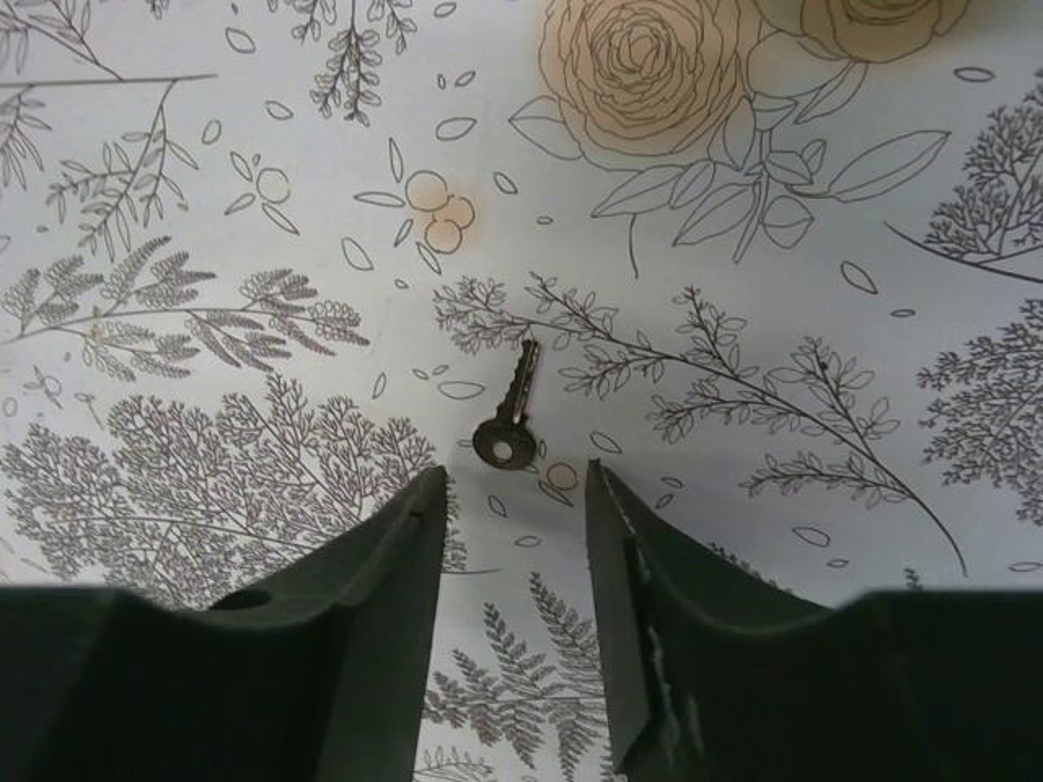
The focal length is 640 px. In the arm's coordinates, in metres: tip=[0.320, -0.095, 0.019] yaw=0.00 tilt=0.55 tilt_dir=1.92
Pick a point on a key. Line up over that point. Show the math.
Key: pixel (509, 409)
Spot straight below the gripper: (521, 468)
Gap right in the image ≈ -0.003 m
Gap up in the image ≈ 0.015 m
Image right, in the arm's axes = (cos(yaw), sin(yaw)) = (cos(0.00), sin(0.00)) = (1.000, 0.000)
Image up, in the arm's axes = (-sin(yaw), cos(yaw)) = (0.000, 1.000)
Move = gap right · image right + gap up · image up = -0.003 · (1.000, 0.000) + 0.015 · (0.000, 1.000) = (-0.003, 0.015) m
Goal = tip + move = (0.320, -0.095) + (-0.003, 0.015) = (0.317, -0.080) m
Distance to move = √((-0.003)² + 0.015²) = 0.015 m
Lined up already (within 0.02 m)? 0.015 < 0.02, so yes
